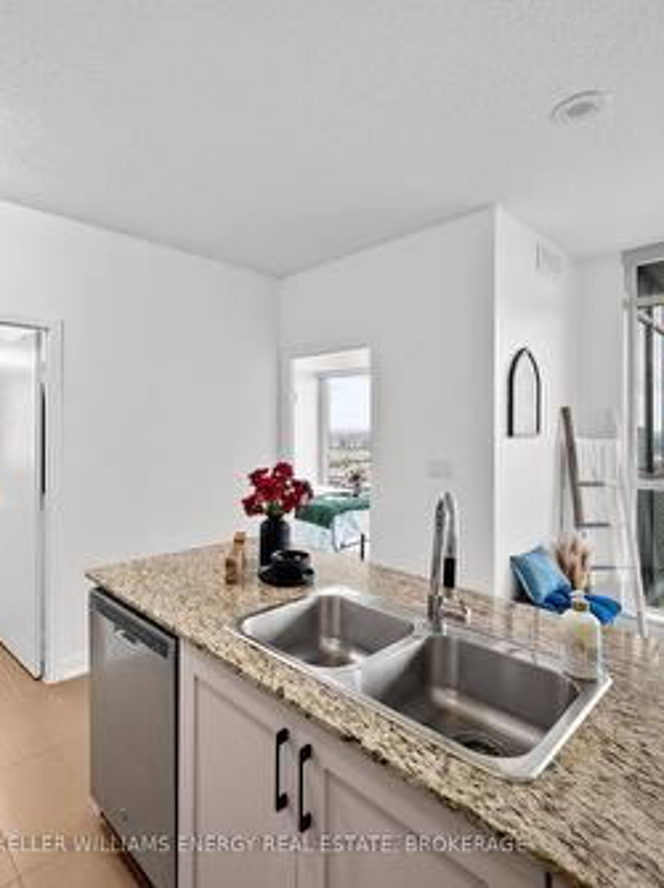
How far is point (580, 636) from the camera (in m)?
1.083
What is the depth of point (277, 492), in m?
1.821
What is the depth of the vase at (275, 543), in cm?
188.1
